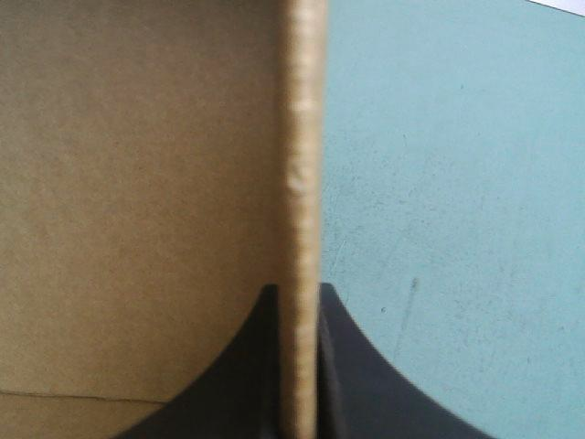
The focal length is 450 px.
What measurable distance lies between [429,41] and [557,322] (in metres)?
0.301

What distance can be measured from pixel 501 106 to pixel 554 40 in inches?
4.21

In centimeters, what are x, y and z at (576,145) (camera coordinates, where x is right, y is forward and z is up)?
(28.4, 45.5, 5.3)

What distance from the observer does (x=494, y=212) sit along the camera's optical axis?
429 millimetres

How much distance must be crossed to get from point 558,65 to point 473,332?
30.1cm

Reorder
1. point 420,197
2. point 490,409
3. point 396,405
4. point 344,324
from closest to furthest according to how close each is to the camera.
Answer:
point 396,405 → point 344,324 → point 490,409 → point 420,197

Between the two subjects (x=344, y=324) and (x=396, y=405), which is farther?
(x=344, y=324)

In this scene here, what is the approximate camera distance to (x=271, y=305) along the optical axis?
104 millimetres

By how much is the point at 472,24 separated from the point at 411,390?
506mm

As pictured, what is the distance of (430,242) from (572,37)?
291 millimetres

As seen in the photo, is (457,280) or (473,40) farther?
(473,40)

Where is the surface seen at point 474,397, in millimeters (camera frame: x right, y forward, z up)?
(151, 376, -164)

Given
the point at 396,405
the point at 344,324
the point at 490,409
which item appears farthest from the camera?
the point at 490,409

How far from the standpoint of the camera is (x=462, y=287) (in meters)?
0.404

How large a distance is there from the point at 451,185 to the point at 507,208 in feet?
0.185

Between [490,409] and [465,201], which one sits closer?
[490,409]

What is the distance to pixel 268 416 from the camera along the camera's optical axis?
0.218 feet

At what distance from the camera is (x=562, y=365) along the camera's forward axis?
388 millimetres

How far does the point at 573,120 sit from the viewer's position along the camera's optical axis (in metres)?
0.464

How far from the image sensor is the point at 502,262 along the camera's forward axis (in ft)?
1.357

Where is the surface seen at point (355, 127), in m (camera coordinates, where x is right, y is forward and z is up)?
(0.063, 0.449, 0.071)

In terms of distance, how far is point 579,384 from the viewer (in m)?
0.383

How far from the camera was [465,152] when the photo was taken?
0.447 metres
